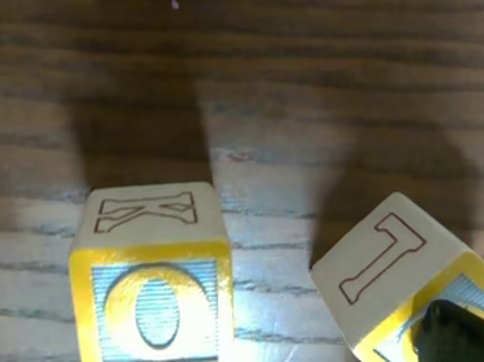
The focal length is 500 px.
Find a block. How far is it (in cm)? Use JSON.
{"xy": [152, 259], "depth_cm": 9.0}
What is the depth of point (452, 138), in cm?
11.5
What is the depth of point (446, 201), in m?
0.120
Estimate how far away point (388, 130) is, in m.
0.115
